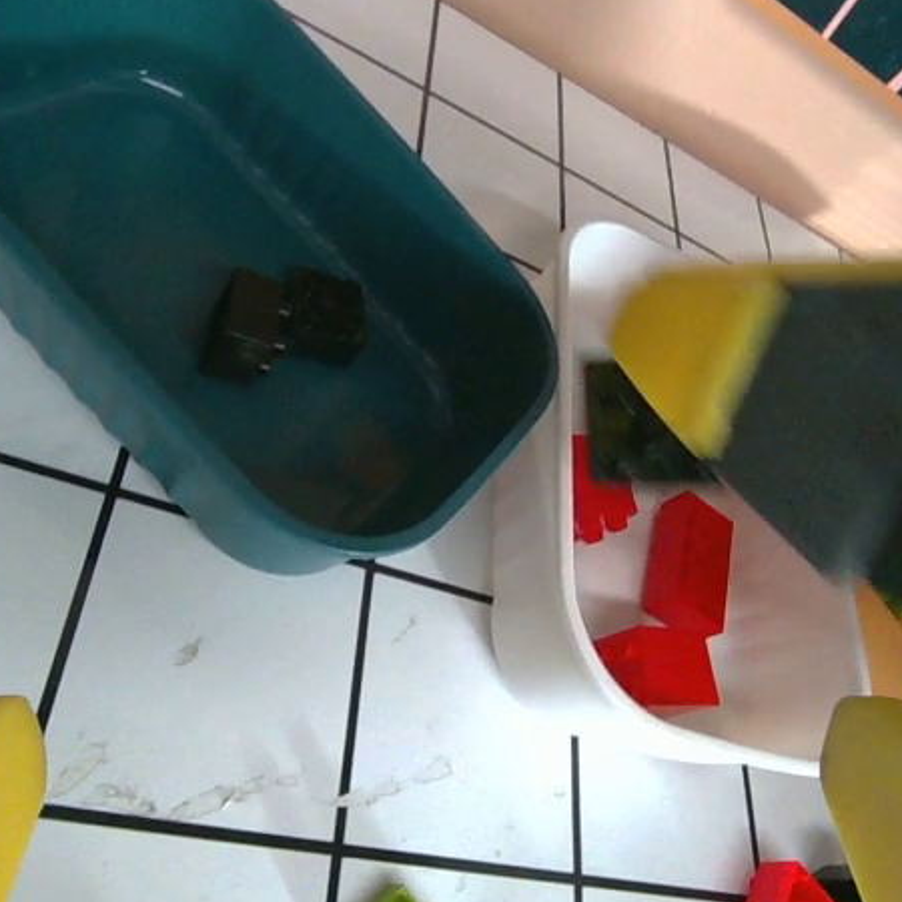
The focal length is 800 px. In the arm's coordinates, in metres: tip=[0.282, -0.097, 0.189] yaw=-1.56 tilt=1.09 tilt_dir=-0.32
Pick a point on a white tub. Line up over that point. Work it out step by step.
White tub: pixel (552, 622)
Where the gripper would land: (102, 837)
Offset right in the image ≈ 0.127 m
Offset up in the image ≈ 0.069 m
Image right, in the arm's axes = (cos(yaw), sin(yaw)) = (cos(-1.56), sin(-1.56)) = (0.011, -1.000)
Image up, in the arm's axes = (-sin(yaw), cos(yaw)) = (1.000, 0.011)
Move = offset right · image right + offset up · image up = 0.127 · (0.011, -1.000) + 0.069 · (1.000, 0.011) = (0.070, -0.126) m
Goal = tip + move = (0.282, -0.097) + (0.070, -0.126) = (0.352, -0.223) m
Distance to move = √(0.070² + (-0.126)²) = 0.144 m
Lined up before the move (within 0.02 m)? 0.144 ≥ 0.02, so no
